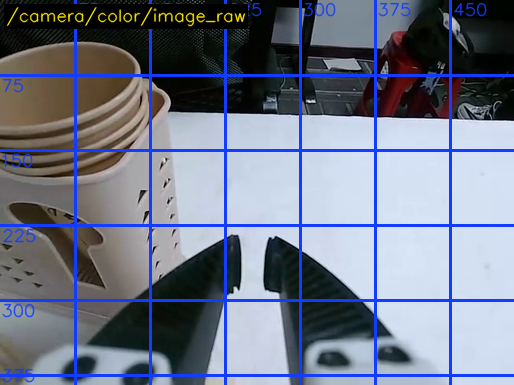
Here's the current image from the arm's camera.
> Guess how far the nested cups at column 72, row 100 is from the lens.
19.4 centimetres
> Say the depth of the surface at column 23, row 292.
26.1 centimetres
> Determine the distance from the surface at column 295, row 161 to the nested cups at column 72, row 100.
23.6 centimetres
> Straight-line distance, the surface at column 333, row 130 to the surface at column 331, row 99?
141.9 centimetres
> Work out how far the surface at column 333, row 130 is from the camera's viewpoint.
42.0 centimetres
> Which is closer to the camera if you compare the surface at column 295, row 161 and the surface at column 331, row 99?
the surface at column 295, row 161
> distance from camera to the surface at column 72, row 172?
15.5 centimetres
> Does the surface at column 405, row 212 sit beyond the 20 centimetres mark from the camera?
yes
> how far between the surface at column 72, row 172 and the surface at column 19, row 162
2.1 centimetres
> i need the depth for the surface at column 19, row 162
15.1 centimetres
